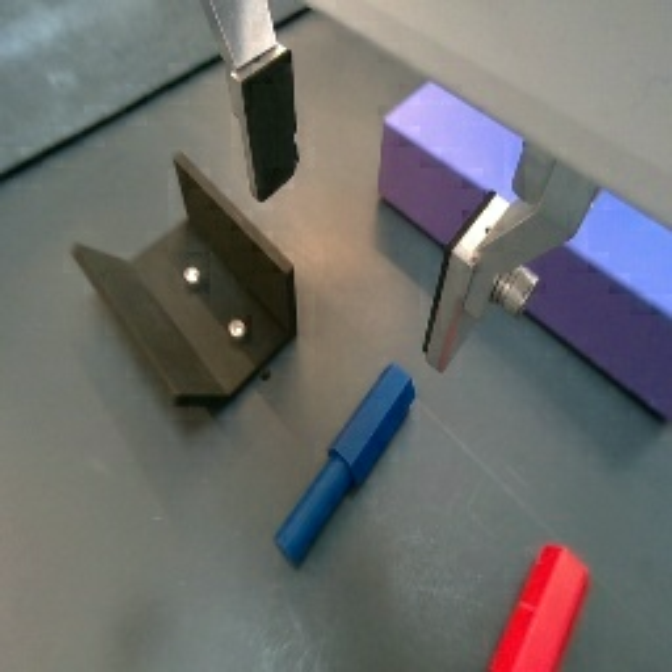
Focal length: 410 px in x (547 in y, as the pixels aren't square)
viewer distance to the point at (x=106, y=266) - 10.4 in
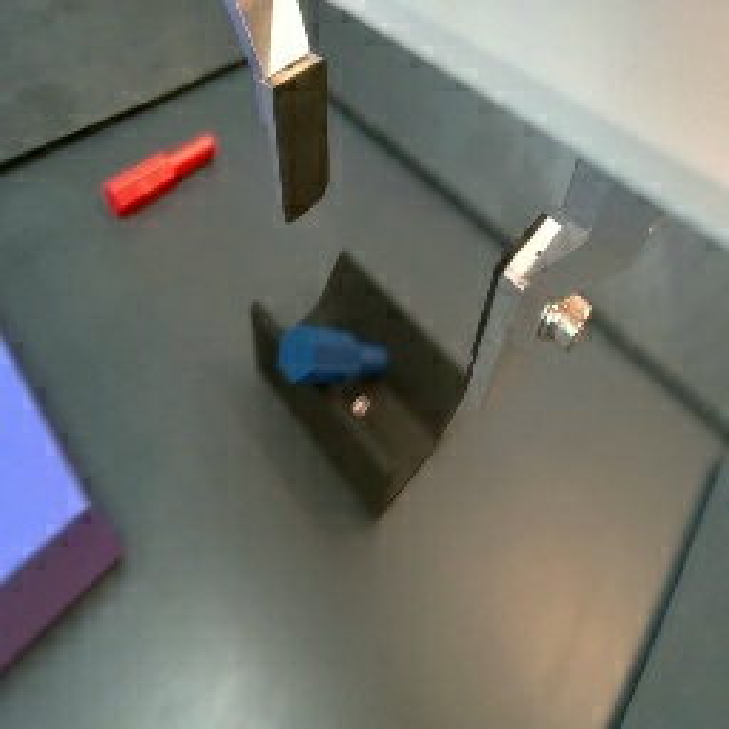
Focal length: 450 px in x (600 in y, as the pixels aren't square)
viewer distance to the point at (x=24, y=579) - 7.8 in
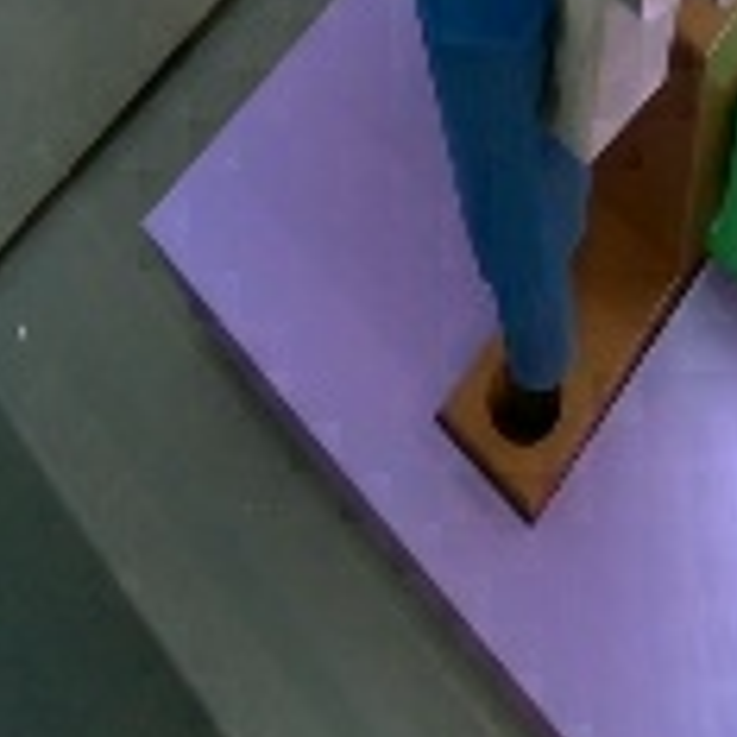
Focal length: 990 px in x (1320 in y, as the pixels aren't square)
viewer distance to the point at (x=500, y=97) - 5.4 in
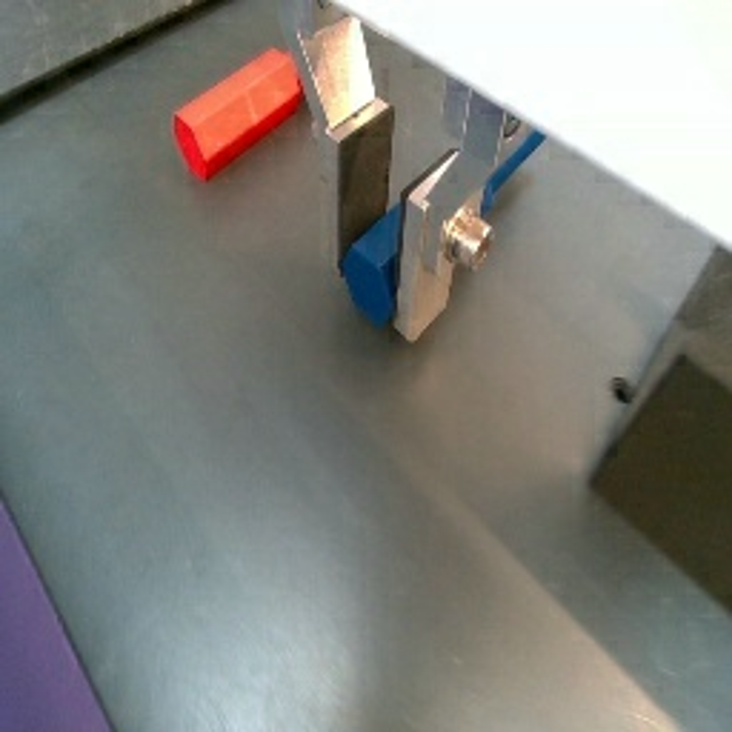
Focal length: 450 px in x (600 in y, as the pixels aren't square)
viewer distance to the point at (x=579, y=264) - 6.7 in
